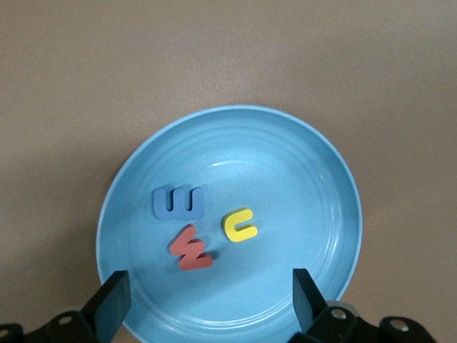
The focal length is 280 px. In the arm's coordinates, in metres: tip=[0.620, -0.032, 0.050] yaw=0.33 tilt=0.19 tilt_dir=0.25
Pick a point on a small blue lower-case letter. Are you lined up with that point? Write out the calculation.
Small blue lower-case letter: pixel (178, 211)
Spot straight below the gripper: (203, 243)
Offset right in the picture ≈ -0.017 m
Offset up in the picture ≈ 0.027 m
Picture right, in the arm's axes = (cos(yaw), sin(yaw)) = (cos(0.33), sin(0.33)) = (0.946, 0.324)
Picture up, in the arm's axes = (-sin(yaw), cos(yaw)) = (-0.324, 0.946)
Move = offset right * picture right + offset up * picture up = -0.017 * (0.946, 0.324) + 0.027 * (-0.324, 0.946) = (-0.025, 0.020) m
New position = tip + move = (0.620, -0.032) + (-0.025, 0.020) = (0.595, -0.012) m
Length of the move = sqrt((-0.025)^2 + 0.020^2) = 0.032 m
Lined up (within 0.02 m)? 0.032 >= 0.02, so no
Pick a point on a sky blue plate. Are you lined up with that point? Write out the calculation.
Sky blue plate: pixel (254, 157)
Spot straight below the gripper: (203, 243)
Offset right in the picture ≈ 0.041 m
Offset up in the picture ≈ 0.064 m
Picture right, in the arm's axes = (cos(yaw), sin(yaw)) = (cos(0.33), sin(0.33)) = (0.946, 0.324)
Picture up, in the arm's axes = (-sin(yaw), cos(yaw)) = (-0.324, 0.946)
Move = offset right * picture right + offset up * picture up = 0.041 * (0.946, 0.324) + 0.064 * (-0.324, 0.946) = (0.018, 0.074) m
New position = tip + move = (0.620, -0.032) + (0.018, 0.074) = (0.638, 0.042) m
Length of the move = sqrt(0.018^2 + 0.074^2) = 0.076 m
Lined up (within 0.02 m)? 0.076 >= 0.02, so no
